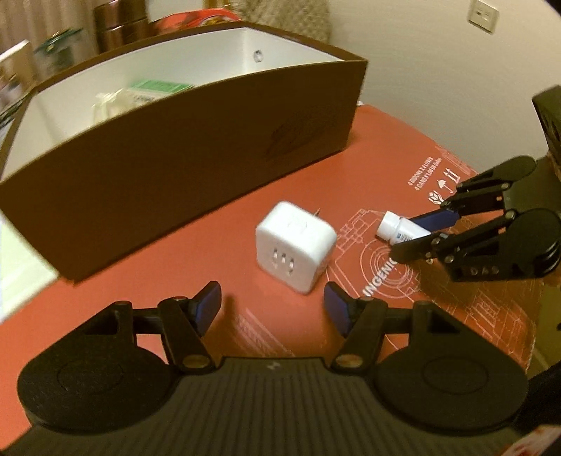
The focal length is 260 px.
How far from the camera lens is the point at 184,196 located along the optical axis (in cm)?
20.4

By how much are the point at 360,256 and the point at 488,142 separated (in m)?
0.806

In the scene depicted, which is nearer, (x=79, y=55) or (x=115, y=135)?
(x=115, y=135)

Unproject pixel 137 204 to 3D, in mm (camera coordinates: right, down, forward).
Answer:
(-102, -14, 177)

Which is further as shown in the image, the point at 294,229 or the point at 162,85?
the point at 162,85

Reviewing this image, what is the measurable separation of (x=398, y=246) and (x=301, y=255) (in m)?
0.100

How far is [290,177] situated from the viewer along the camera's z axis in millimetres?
276

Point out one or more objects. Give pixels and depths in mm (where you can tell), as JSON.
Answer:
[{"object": "green-labelled pack", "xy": [160, 87], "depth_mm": 270}, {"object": "red cardboard sheet", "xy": [175, 291]}, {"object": "bottle", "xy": [396, 228], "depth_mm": 208}, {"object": "brown box", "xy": [196, 147], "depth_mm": 177}, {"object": "white cube plug adapter", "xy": [294, 241], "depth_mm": 155}]

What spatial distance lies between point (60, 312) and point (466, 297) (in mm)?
372

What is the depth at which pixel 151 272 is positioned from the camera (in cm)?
19.9

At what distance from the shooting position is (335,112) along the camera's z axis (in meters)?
0.247

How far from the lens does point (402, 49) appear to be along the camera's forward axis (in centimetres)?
65.1

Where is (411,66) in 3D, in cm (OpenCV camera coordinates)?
(46.0, -52.4, 67.0)

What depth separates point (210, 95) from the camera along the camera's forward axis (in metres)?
0.152

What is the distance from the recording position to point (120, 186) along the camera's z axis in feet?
0.509

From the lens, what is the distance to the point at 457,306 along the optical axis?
18.7 centimetres

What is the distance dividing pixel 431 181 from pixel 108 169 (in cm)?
34.4

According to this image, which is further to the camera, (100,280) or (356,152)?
(356,152)
